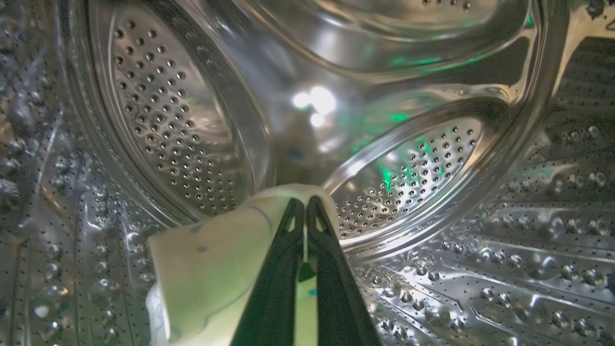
how far between the spot at pixel column 505, row 279 and the spot at pixel column 454, row 258
(in cm) No need to be exact.
Answer:
approx 5 cm
Tell me how far into the scene the spot at pixel column 559, row 300 sits, measured from the camera. (in cm) No need to be exact.
Answer:
That's 19 cm.
Distance from the spot at pixel column 498, row 290 to the spot at pixel column 466, row 75? (in cm) No need to be exact.
Answer:
My estimate is 22 cm.
Depth ordering question: the spot at pixel column 449, row 88 in front of the spot at pixel column 454, row 258 relative to the camera?
Answer:
Yep.
Could you estimate how far the spot at pixel column 466, row 75 is from the camera? (in cm) No need to be exact.
Answer:
Maybe 23 cm.
Is the spot at pixel column 505, row 279 nearer than 40 cm to the camera or not?
Answer:
Yep.
